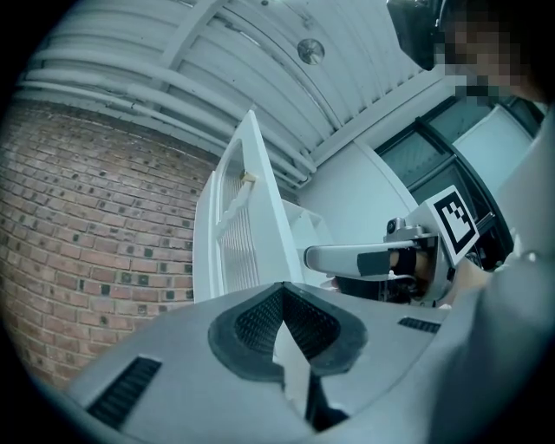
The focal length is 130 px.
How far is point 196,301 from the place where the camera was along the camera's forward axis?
398 mm

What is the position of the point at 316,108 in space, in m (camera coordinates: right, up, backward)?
(0.412, 1.246, -1.174)

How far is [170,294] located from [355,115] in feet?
7.68

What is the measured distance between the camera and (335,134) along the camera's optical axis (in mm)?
1456

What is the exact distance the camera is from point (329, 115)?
4.119 feet

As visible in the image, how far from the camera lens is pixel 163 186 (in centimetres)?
58.8

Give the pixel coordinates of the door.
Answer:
(247, 225)

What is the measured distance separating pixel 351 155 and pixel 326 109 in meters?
0.62

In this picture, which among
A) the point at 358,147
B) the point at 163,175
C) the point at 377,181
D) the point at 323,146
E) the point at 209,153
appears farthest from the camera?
the point at 323,146

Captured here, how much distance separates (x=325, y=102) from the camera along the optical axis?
110.0cm

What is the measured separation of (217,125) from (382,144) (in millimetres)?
1970

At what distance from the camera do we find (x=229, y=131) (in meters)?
0.86

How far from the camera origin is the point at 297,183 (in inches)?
64.55

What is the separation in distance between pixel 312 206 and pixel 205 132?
1.40 m

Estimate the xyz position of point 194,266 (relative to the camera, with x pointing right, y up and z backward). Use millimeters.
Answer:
(-337, -187, -453)

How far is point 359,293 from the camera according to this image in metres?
0.14

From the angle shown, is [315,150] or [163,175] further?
[315,150]

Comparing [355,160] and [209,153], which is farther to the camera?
[355,160]
